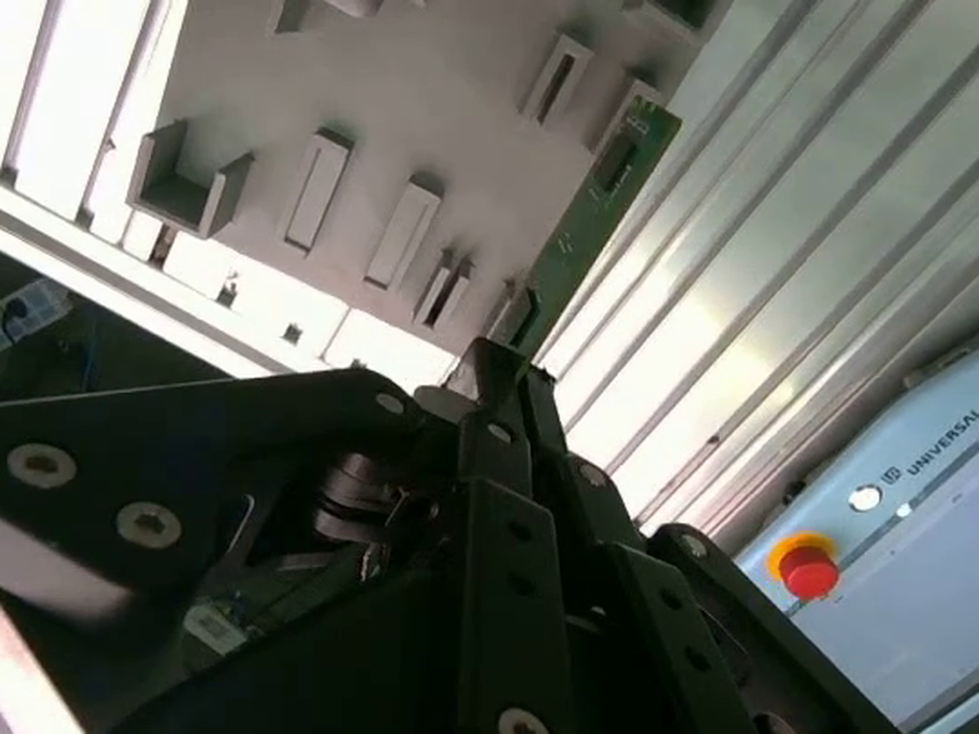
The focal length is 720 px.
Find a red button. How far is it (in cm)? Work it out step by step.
Location: (810, 573)
Edges: (809, 547), (809, 598)
Span in the image = 598 − 547 = 51 px
Real span ≈ 3.0 cm
Depth = focal length × real span ÷ span in the image = 720 × 3.0 ÷ 51 = 42.4 cm
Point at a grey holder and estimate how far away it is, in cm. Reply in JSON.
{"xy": [189, 208], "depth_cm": 33.0}
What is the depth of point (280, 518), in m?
0.10
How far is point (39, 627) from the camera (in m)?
0.07
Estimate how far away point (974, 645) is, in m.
0.46
